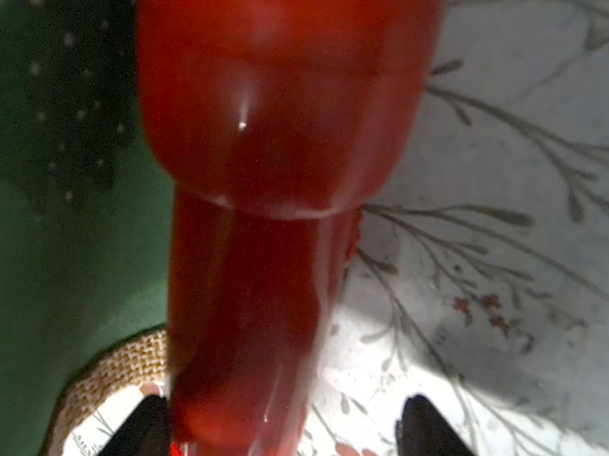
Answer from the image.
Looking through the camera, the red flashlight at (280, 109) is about 5.3 cm away.
